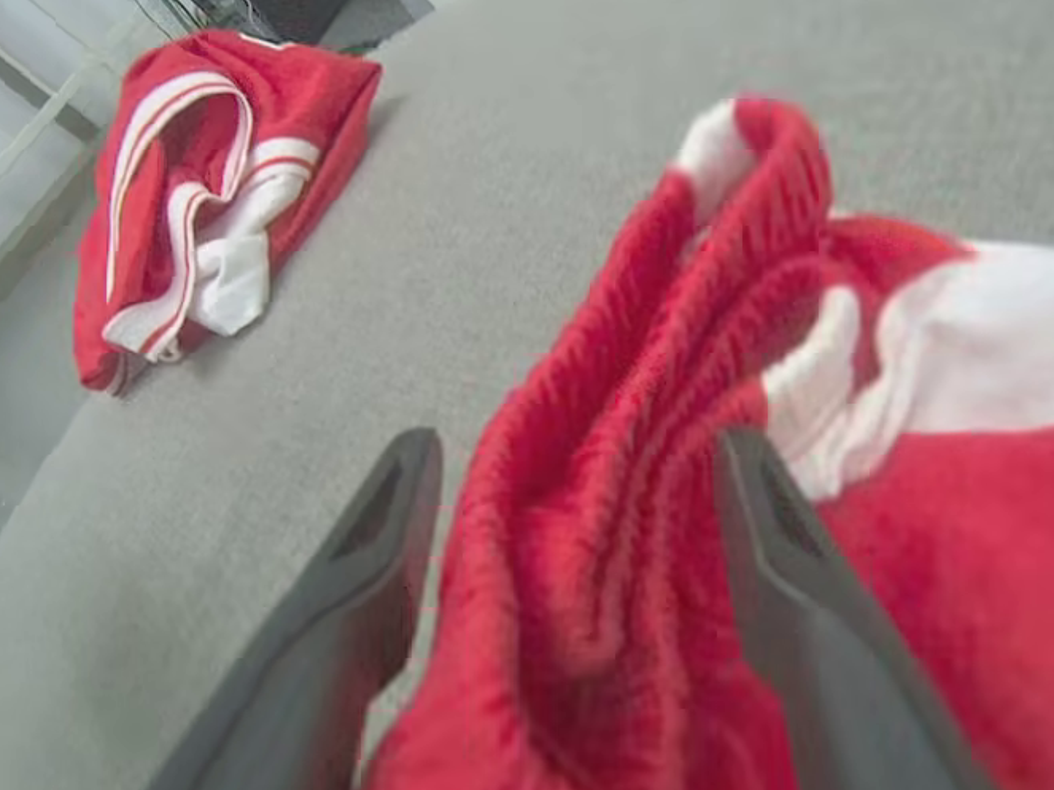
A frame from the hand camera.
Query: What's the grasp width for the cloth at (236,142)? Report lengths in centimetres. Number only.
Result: 10.3
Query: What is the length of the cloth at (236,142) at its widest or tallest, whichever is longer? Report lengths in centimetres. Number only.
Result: 15.5
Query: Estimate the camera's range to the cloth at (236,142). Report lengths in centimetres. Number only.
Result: 37.5
